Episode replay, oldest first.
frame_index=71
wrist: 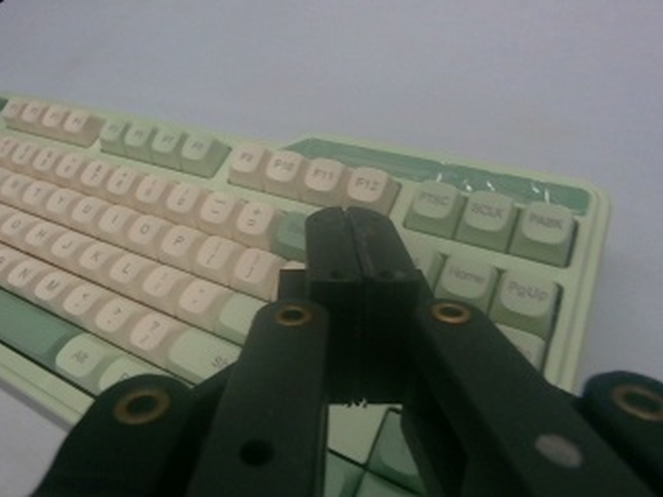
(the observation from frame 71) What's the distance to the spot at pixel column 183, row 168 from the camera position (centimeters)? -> 21.1 cm.
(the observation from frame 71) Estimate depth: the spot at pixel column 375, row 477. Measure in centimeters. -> 12.7 cm.
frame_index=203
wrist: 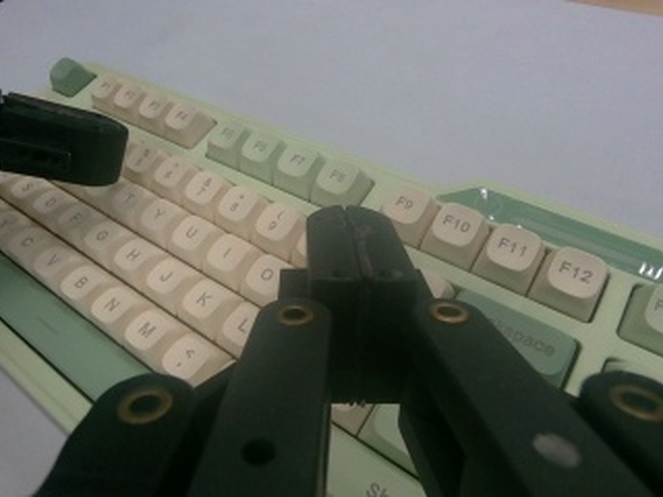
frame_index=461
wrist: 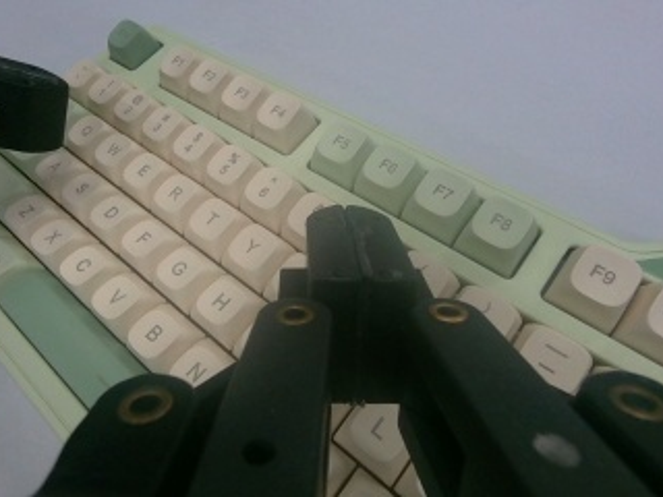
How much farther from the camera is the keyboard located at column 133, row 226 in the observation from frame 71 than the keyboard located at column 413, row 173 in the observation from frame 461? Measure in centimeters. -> 5.2 cm.
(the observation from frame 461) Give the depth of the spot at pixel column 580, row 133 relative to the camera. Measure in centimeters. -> 19.4 cm.
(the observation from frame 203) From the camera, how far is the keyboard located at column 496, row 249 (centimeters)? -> 14.4 cm.
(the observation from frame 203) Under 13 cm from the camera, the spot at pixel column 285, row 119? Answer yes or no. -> No.
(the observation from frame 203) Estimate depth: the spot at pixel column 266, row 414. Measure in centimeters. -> 5.2 cm.
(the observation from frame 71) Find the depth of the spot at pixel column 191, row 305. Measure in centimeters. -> 16.4 cm.
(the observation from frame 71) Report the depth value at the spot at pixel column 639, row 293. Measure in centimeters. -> 17.5 cm.
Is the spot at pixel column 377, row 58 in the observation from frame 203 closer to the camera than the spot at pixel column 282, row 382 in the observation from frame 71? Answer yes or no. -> No.
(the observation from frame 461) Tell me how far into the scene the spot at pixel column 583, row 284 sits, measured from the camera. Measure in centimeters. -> 11.8 cm.
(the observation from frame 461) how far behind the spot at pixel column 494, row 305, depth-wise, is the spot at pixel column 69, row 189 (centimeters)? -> 4.2 cm.
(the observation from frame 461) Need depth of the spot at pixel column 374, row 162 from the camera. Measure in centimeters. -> 14.4 cm.
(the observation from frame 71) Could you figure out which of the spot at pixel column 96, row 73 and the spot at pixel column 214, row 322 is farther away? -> The spot at pixel column 96, row 73.
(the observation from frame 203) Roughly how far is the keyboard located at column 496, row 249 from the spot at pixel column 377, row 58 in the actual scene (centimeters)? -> 18.0 cm.
